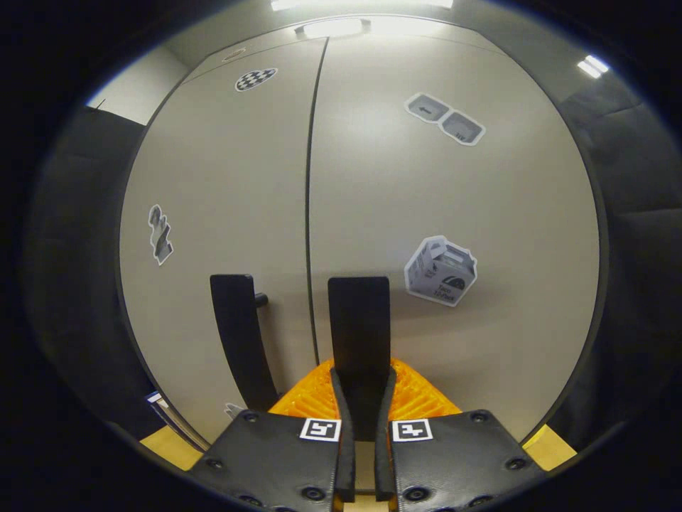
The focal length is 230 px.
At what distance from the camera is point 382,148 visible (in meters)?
0.14

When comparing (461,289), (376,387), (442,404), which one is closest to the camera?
(442,404)

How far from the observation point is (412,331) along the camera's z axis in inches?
5.47

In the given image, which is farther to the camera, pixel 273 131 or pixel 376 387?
pixel 273 131

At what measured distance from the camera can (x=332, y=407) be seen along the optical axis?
3.08 inches

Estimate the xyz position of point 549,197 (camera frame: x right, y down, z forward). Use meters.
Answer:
(0.170, -0.058, 0.125)

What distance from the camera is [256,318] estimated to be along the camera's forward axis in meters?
0.11

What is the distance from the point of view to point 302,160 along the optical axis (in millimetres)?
151

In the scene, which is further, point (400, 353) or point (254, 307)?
point (400, 353)

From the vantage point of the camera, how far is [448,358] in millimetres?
135

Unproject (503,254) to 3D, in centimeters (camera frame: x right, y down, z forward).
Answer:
(11.4, -0.2, 13.2)

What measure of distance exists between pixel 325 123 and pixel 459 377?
0.24 meters

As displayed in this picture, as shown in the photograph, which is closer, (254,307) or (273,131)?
(254,307)

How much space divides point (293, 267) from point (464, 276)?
0.378ft

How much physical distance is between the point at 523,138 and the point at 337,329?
227mm

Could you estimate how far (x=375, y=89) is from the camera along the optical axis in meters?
0.14

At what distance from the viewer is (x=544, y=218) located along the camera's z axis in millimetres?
125

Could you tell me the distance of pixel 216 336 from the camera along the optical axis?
0.16 meters

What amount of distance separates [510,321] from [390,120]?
19.4cm

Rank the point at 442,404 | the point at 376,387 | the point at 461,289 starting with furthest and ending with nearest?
the point at 461,289 → the point at 376,387 → the point at 442,404

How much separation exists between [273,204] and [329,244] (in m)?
0.05

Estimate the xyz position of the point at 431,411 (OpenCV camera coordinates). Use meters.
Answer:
(0.035, 0.072, 0.068)

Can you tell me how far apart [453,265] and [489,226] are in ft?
0.14
